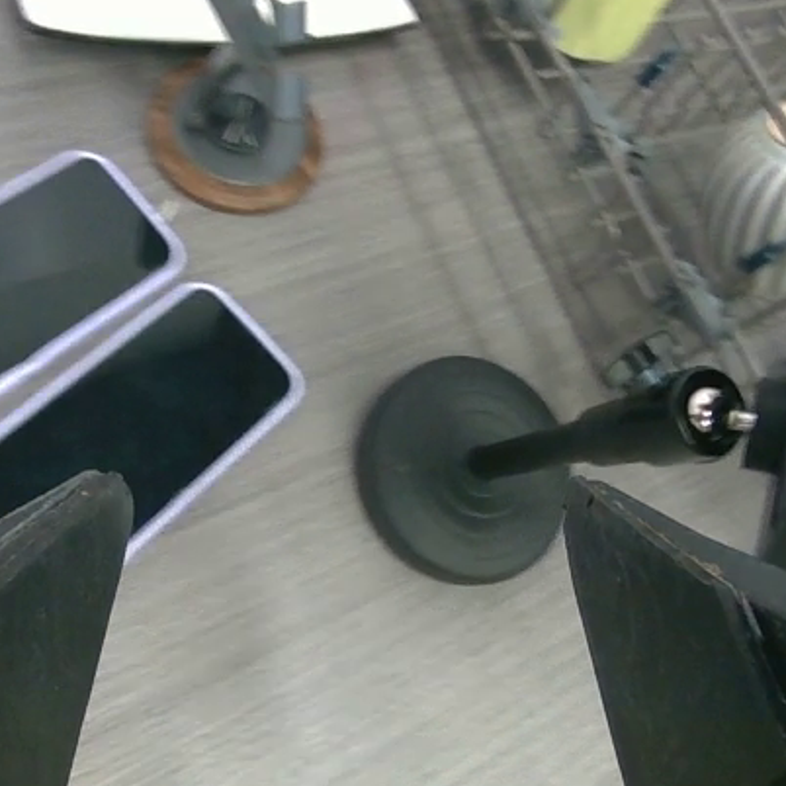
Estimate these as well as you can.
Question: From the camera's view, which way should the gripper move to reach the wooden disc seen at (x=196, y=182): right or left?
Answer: left

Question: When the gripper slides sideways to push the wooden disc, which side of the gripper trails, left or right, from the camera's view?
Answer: right

